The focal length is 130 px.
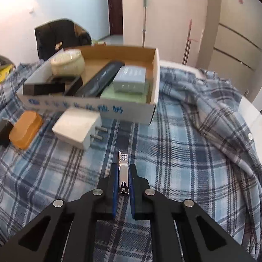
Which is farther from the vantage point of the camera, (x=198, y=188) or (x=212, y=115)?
(x=212, y=115)

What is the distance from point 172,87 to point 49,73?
0.270 meters

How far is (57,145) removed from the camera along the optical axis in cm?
14.5

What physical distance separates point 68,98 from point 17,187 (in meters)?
0.134

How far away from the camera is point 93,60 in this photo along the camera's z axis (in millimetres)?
269

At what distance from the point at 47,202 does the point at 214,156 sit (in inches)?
8.39

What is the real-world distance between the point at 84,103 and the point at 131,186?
115 mm

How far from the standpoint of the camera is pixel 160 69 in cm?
26.4

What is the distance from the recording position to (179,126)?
0.563ft

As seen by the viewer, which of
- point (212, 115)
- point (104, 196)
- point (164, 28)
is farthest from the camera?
point (164, 28)

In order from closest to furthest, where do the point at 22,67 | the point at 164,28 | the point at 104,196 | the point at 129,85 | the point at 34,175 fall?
the point at 104,196, the point at 34,175, the point at 129,85, the point at 22,67, the point at 164,28

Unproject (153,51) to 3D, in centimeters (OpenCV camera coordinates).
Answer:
(5.3, -17.5, 23.9)

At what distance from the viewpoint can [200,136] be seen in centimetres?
16.3

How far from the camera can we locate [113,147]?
0.148 metres

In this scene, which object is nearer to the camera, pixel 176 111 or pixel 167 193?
pixel 167 193

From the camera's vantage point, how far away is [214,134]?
0.152 m

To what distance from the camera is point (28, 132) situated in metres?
0.137

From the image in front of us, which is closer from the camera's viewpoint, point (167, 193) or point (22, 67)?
point (167, 193)

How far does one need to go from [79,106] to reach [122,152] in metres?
0.083

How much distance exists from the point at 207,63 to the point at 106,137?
1.249 m

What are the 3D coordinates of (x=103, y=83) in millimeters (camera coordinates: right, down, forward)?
(-45, -80, 200)

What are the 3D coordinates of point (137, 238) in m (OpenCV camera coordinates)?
(0.009, 0.101, 0.089)

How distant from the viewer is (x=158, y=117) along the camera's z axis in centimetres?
17.9
